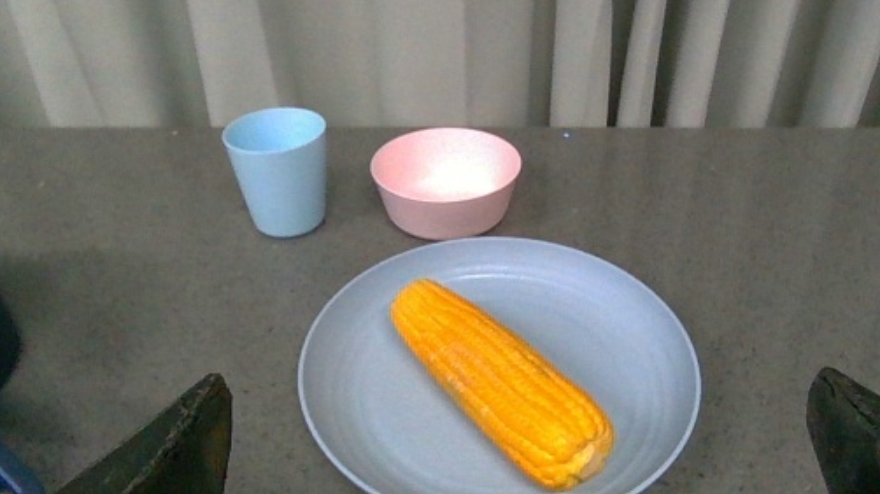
Seen from the wrist camera, is moving the plate at column 383, row 423 toward the corn at column 535, row 414 a move to the right or to the left? Answer: Right
Gripper should approach the corn at column 535, row 414. Up or down in the image? Answer: Down
Would the fingertips end up beyond the plate at column 383, row 423 if the gripper moved forward exactly 20 inches? Answer: Yes
